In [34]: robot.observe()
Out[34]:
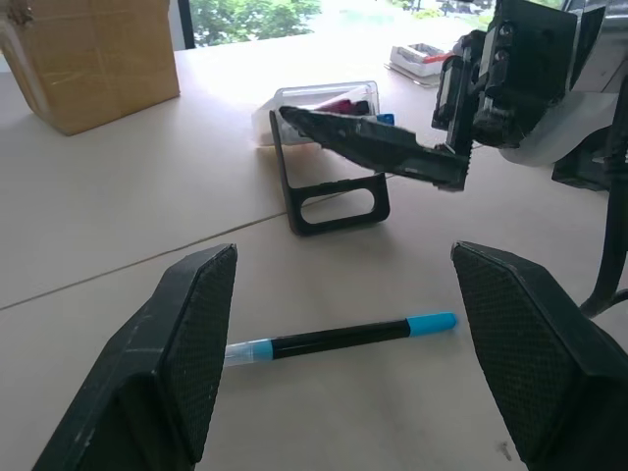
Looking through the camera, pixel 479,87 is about 0.19 meters away.
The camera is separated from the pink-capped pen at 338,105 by 0.27 meters.
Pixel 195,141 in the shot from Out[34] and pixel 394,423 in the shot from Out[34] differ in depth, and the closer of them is pixel 394,423 in the shot from Out[34].
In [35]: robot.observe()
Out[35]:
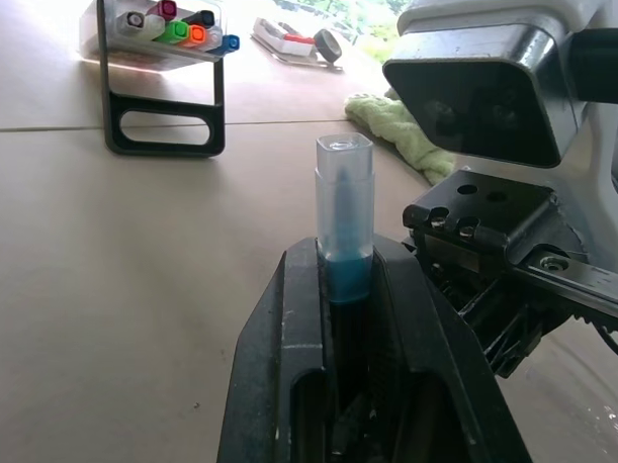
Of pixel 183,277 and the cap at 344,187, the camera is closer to the cap at 344,187.
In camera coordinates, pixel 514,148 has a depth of 0.10 meters.
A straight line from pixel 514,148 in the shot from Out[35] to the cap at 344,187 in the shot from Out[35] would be 0.05 meters long.
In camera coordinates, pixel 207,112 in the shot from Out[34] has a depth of 0.45 meters.
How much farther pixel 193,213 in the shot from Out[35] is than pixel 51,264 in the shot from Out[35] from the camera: 0.06 meters.
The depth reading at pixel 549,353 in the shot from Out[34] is 0.06 meters.
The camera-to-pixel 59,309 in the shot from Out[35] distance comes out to 0.16 meters.
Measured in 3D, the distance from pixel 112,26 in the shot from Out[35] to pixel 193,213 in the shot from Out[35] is 0.13 meters.
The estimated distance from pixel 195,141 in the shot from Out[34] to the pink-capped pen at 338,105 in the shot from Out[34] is 0.19 meters.
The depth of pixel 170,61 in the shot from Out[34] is 0.42 meters.
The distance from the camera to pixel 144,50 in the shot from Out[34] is 0.39 meters.
